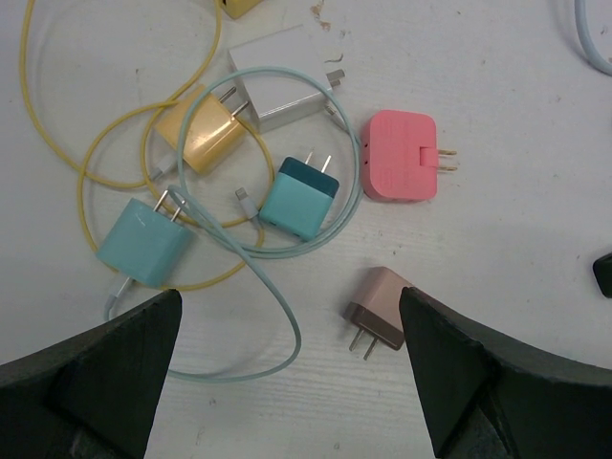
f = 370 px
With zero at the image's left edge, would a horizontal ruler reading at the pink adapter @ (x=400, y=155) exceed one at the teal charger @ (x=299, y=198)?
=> Yes.
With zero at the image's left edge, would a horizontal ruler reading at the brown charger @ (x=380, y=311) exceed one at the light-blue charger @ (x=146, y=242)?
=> Yes.
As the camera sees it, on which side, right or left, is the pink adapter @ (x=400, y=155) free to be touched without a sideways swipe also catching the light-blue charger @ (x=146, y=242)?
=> Right.
